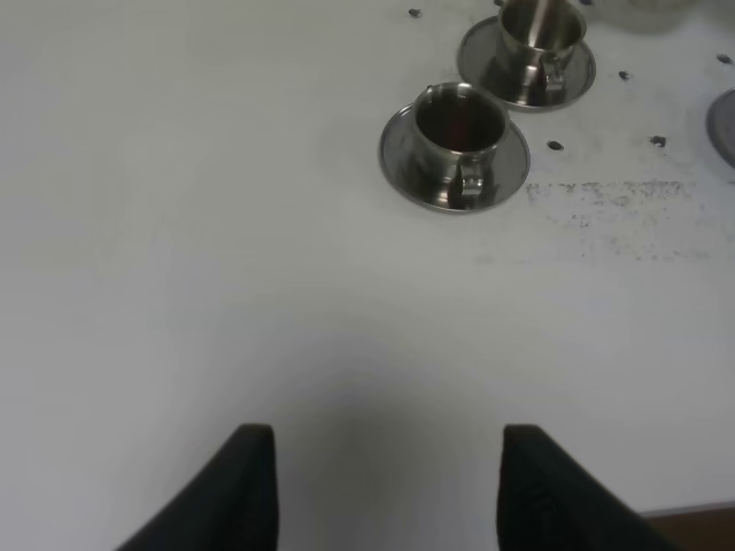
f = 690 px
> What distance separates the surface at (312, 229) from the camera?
That's 42.7 cm.
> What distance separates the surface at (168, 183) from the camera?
That's 44.0 cm.
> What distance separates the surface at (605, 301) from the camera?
That's 41.1 cm.
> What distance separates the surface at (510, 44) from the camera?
That's 47.1 cm.
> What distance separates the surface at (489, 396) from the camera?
That's 37.5 cm.
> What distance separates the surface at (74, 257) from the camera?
That's 41.0 cm.
